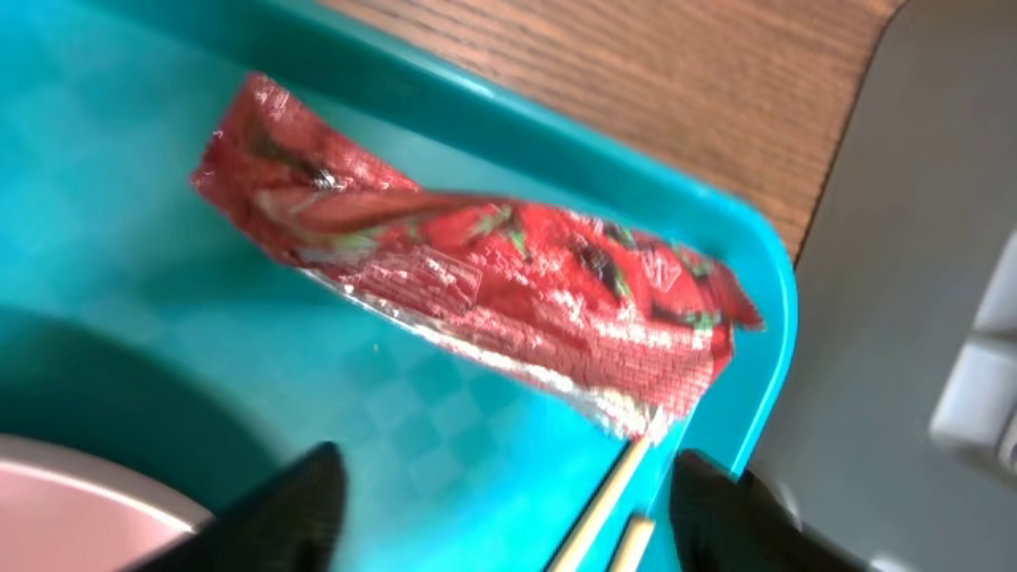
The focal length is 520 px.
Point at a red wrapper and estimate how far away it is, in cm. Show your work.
Location: (549, 293)
Opposite edges: (220, 130), (719, 372)
Span in pixels = √((719 - 220)² + (372 - 130)²) = 555 px
Actual span ≈ 12.7 cm
Distance = focal length × actual span / span in pixels = 520 × 12.7 / 555 = 11.9 cm
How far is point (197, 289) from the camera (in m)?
0.11
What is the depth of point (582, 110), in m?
0.14
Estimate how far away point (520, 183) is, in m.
0.14
